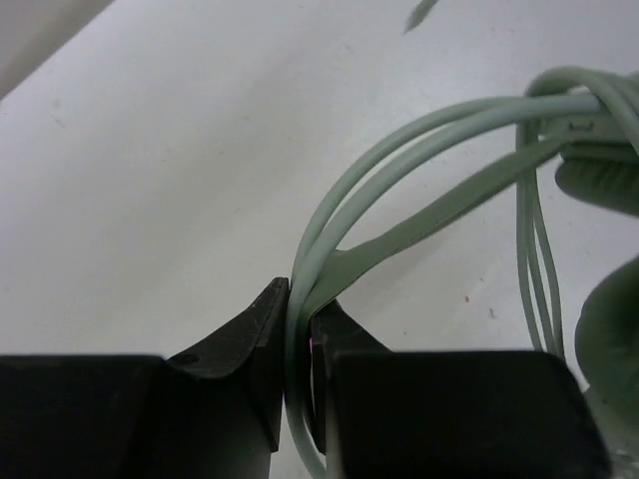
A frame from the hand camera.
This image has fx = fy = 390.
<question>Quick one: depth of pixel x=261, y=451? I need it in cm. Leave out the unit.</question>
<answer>8.0</answer>
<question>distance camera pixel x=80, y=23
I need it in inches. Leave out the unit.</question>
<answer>17.0</answer>
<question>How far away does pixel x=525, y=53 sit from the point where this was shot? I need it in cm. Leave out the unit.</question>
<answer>38.4</answer>
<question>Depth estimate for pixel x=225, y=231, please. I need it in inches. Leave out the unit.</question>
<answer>16.4</answer>
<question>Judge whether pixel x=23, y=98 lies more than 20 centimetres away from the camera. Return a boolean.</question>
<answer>true</answer>
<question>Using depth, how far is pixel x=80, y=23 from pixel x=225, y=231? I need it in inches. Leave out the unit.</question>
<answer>11.3</answer>
